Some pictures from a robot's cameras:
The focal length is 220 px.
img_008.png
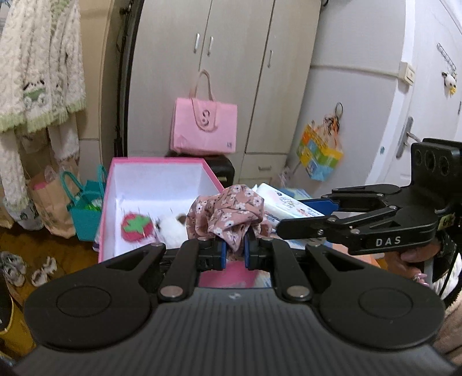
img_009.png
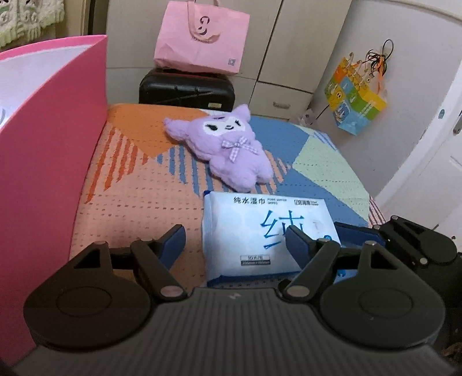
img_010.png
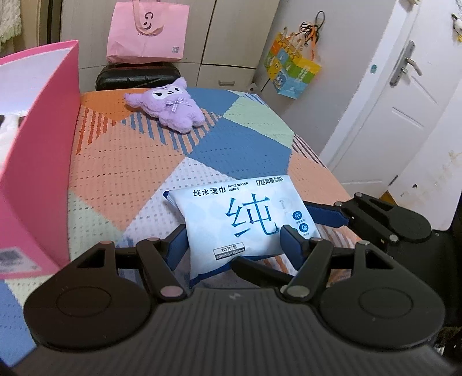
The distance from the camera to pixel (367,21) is forty-nine centimetres.
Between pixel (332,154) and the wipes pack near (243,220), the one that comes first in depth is the wipes pack near (243,220).
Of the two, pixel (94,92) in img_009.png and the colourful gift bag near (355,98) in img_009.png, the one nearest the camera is pixel (94,92) in img_009.png.
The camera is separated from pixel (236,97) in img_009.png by ninety-eight centimetres.
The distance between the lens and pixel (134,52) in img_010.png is sixty-six centimetres.
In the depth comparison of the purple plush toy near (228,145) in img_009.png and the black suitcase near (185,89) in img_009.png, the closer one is the purple plush toy.
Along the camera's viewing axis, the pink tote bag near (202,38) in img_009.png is sixty-four centimetres out.
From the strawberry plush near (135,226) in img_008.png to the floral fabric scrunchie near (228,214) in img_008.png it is twenty-nine centimetres.
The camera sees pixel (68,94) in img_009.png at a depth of eleven centimetres.
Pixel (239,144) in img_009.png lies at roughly twenty-one centimetres from the camera.
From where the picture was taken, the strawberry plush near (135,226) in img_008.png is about thirty-four centimetres away.
